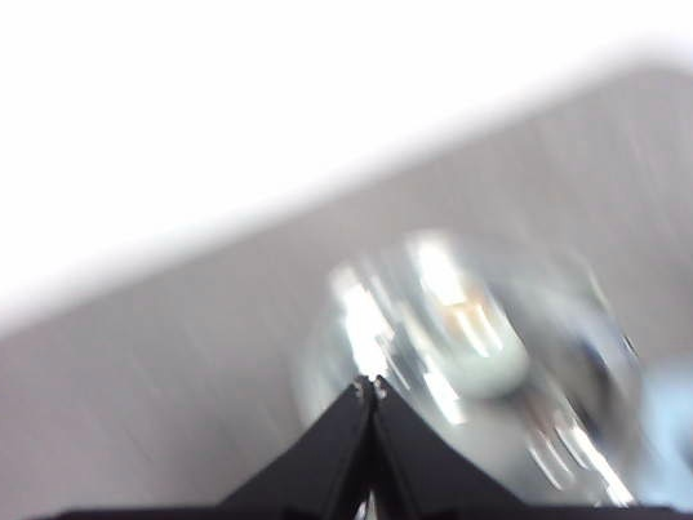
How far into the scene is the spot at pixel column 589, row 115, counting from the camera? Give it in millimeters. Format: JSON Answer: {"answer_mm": 893}
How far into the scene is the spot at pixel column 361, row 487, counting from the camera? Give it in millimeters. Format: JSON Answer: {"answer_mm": 110}
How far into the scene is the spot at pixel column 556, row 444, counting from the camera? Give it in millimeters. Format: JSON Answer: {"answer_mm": 423}
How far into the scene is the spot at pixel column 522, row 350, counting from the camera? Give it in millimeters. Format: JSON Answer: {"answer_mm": 468}
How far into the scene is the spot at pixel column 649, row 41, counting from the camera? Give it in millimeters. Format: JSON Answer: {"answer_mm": 1038}
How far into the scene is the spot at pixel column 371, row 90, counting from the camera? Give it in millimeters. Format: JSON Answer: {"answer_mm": 870}
